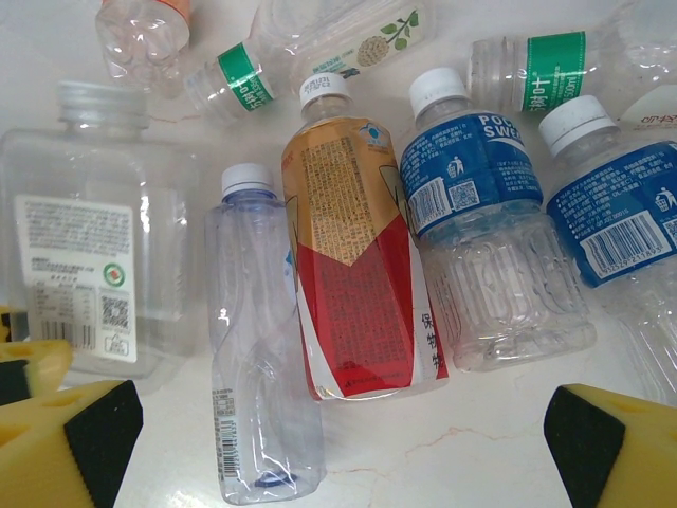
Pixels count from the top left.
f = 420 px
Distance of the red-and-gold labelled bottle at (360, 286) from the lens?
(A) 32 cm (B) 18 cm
(B) 18 cm
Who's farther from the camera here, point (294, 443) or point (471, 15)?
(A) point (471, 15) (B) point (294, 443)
(A) point (471, 15)
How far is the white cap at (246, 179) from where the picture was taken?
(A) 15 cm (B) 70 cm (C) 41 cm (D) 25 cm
(D) 25 cm
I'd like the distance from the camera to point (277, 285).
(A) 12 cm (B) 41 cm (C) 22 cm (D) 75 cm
(C) 22 cm
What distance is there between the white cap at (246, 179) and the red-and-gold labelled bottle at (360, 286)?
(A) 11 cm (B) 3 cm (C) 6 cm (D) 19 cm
(A) 11 cm
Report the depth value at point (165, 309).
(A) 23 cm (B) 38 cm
(A) 23 cm
